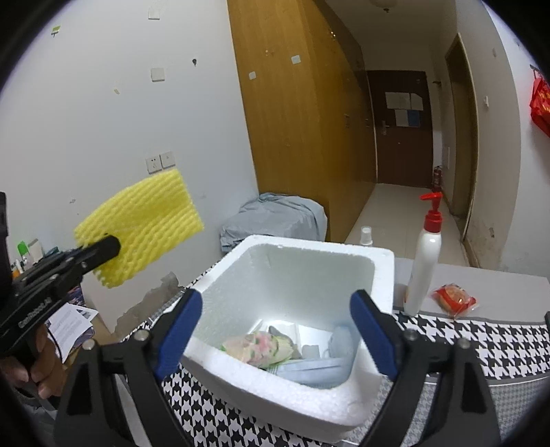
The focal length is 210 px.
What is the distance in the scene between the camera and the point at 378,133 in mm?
3000

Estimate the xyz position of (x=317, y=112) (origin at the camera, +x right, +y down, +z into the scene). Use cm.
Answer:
(25.6, -74.9, 113.4)

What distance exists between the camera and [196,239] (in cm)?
125.3

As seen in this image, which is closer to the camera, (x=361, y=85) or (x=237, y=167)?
(x=237, y=167)

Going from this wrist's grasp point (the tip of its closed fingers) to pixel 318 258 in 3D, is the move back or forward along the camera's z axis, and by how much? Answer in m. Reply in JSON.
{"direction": "forward", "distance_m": 0.097}

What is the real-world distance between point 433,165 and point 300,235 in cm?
310.3

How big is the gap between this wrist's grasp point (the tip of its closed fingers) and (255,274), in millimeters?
138

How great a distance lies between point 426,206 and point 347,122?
1678mm

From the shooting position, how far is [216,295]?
0.20 m

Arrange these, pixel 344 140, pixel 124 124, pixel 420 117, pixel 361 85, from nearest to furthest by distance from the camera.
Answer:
1. pixel 124 124
2. pixel 344 140
3. pixel 361 85
4. pixel 420 117

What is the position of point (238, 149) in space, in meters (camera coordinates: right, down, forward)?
(-0.268, -0.610, 1.427)

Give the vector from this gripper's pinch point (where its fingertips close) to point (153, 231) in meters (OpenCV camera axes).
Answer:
(-0.102, -0.039, 0.024)

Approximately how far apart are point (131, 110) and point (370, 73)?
3576mm

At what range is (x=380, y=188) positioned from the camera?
3.12 m

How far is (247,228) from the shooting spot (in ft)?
4.16

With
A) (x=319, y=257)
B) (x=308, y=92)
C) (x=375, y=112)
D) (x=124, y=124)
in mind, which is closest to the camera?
(x=319, y=257)

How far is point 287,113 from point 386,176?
2.78m

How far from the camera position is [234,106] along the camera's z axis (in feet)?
4.29

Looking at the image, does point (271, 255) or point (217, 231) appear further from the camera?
point (217, 231)

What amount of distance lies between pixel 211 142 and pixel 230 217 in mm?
536

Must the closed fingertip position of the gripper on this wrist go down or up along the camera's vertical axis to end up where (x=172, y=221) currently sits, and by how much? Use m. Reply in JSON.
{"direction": "up", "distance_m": 0.047}

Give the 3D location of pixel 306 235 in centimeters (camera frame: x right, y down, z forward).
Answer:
(19.3, 0.9, 130.0)

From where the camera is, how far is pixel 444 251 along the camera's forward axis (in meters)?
1.46

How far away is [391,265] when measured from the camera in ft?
0.58

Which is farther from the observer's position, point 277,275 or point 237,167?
point 237,167

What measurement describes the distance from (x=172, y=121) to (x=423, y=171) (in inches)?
143.70

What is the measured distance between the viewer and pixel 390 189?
3059mm
